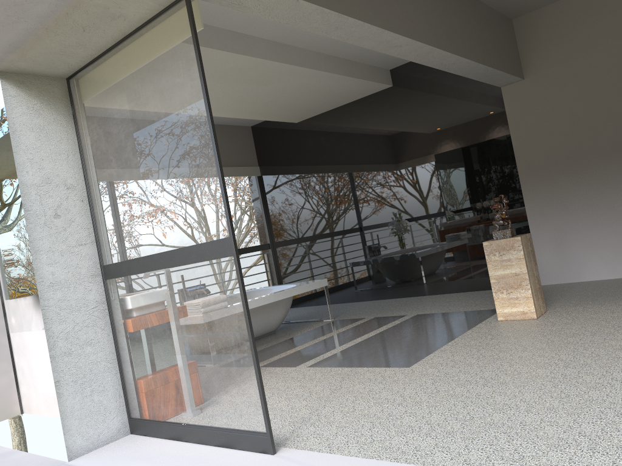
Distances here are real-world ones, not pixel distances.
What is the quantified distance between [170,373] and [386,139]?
560 cm

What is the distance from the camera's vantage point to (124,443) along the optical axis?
127 inches

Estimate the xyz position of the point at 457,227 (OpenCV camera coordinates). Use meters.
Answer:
(1.82, 0.00, 6.69)

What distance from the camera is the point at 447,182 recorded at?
6.71m

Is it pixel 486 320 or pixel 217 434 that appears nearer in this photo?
pixel 217 434

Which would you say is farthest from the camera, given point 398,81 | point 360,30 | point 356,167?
point 356,167

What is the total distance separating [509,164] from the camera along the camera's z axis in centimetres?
621

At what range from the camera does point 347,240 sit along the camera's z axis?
25.4ft

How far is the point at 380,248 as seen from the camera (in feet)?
24.3

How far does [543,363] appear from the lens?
323 centimetres

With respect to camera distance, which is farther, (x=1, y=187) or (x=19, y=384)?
(x=19, y=384)

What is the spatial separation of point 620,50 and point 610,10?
42 centimetres

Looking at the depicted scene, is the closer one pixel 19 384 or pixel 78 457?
pixel 78 457

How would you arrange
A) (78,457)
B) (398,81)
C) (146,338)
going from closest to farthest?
1. (146,338)
2. (78,457)
3. (398,81)

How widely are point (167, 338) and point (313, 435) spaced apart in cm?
110

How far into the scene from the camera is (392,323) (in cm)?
555

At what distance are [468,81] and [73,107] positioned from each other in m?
4.61

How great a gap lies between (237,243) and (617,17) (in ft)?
60.1

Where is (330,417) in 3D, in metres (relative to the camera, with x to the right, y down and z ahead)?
(0.11, 1.06, 3.00)

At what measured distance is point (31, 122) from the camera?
128 inches

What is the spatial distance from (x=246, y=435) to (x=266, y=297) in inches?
119

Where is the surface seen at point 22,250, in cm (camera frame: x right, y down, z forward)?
(-204, 16, 381)

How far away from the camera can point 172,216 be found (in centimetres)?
466
